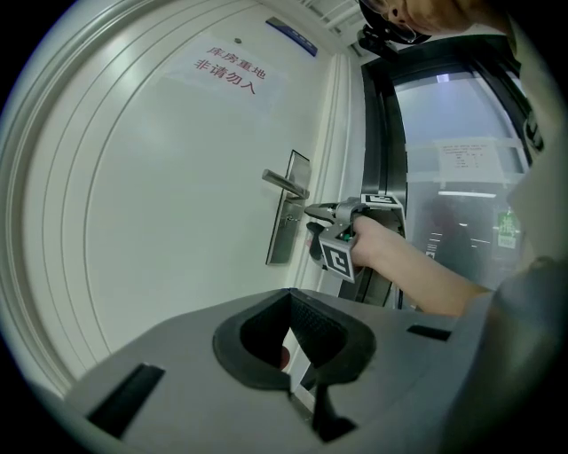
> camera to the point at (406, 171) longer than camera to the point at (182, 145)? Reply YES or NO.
YES
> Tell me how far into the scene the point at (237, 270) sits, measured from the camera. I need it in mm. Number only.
301
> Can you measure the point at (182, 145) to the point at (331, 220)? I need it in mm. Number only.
331
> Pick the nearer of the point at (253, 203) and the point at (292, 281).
point at (253, 203)
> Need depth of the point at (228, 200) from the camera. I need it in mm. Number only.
277
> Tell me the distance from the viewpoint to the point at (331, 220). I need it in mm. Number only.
238
